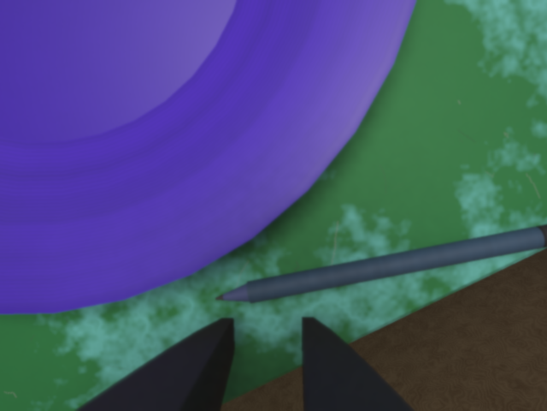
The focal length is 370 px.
How far from point <427, 227> is the pen at <404, 262>? Tell me briefly.
=> Somewhere around 0.016 meters.
The pen at <404, 262> is less than 0.2 meters from camera, true? Answer yes or no.
=> yes
For the log: distance between point <332, 300> and point <353, 328>? Answer in a sentence.
=> It comes to 0.013 meters.
Report the depth value at point <416, 304>. Answer in a sentence.
=> I'd say 0.127 meters.
Could you estimate how far point <388, 145> is from the camera? Answer in a sentence.
=> The depth is 0.121 meters.
